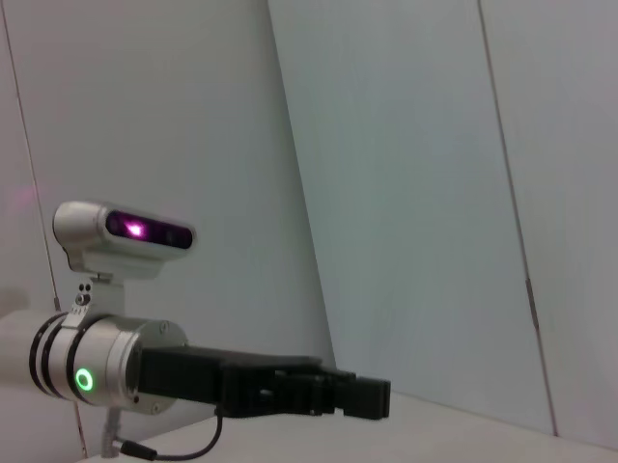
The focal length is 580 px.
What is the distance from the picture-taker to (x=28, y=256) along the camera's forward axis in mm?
731

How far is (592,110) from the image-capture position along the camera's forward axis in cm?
47.7

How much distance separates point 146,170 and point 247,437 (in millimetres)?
376

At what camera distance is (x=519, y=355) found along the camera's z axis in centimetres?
57.7

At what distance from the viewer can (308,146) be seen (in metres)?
0.867

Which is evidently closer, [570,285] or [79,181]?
[570,285]

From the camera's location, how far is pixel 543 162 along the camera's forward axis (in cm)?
52.3

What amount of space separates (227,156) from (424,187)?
325 mm

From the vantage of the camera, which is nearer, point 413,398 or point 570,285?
point 570,285

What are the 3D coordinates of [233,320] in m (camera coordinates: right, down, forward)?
(-0.119, 0.127, 0.847)

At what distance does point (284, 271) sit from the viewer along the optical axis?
88.6 centimetres

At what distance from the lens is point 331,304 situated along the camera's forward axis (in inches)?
34.39

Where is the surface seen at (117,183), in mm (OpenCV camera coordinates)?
(-263, -66, 782)

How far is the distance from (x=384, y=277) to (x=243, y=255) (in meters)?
0.225

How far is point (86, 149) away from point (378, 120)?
0.379m

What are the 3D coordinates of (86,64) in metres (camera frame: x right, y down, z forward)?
(-0.299, -0.222, 0.771)

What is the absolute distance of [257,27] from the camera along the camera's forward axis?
35.32 inches

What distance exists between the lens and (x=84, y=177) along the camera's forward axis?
0.763 m

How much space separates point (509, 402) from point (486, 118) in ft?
0.941

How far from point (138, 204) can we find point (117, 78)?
17.1 centimetres
